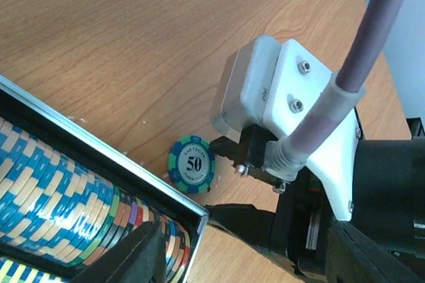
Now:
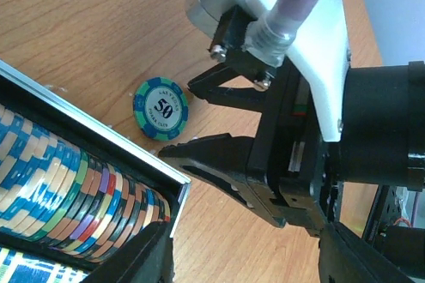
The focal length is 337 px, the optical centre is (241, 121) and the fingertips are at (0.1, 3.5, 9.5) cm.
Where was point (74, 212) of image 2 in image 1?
[107, 241]
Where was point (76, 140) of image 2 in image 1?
[110, 175]
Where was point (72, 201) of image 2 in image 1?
[106, 232]
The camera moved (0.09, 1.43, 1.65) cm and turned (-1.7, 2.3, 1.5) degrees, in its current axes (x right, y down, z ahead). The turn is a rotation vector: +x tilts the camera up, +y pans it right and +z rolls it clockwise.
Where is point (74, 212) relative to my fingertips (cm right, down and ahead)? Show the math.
Same point in image 1: (107, 241)
Lens distortion: small
With the camera's turn undone = (107, 241) rotated by (1.7, -2.3, -1.5) degrees = (96, 235)
Shift in y = 235 - 212 = 23 px
Pixels from centre = 235 - 121 = 114 px
Depth = (focal length × move down - pixels from centre × move ahead) / shift = (337 × 1.43 - 114 × 1.65) / 23 = (481.91 - 188.1) / 23 = 293.81 / 23 = 12.8 cm
Right of the camera = (x - centre x) × depth / focal length = (74 - 241) × 12.8 / 337 = -6.3 cm
Down from the camera = (y - centre y) × depth / focal length = (212 - 121) × 12.8 / 337 = 3.5 cm
Offset = (right, down, depth) - fingertips = (-6.3, 3.5, 12.8) - (0.1, 3.5, 9.5) = (-6.4, 0.0, 3.3) cm
Is that point where the fingertips would close? no
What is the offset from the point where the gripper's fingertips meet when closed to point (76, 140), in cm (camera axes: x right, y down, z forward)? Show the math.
Same point in image 1: (110, 175)
Lens distortion: small
With the camera's turn undone = (110, 175) rotated by (1.7, -2.3, -1.5) degrees = (96, 169)
Shift in y = 169 - 140 = 29 px
Pixels from centre = 169 - 121 = 48 px
Depth = (focal length × move down - pixels from centre × move ahead) / shift = (337 × 1.43 - 48 × 1.65) / 29 = (481.91 - 79.2) / 29 = 402.71 / 29 = 13.9 cm
Right of the camera = (x - centre x) × depth / focal length = (76 - 241) × 13.9 / 337 = -6.8 cm
Down from the camera = (y - centre y) × depth / focal length = (140 - 121) × 13.9 / 337 = 0.8 cm
Offset = (right, down, depth) - fingertips = (-6.8, 0.8, 13.9) - (0.1, 3.5, 9.5) = (-6.9, -2.7, 4.4) cm
Is that point where the fingertips would close? no
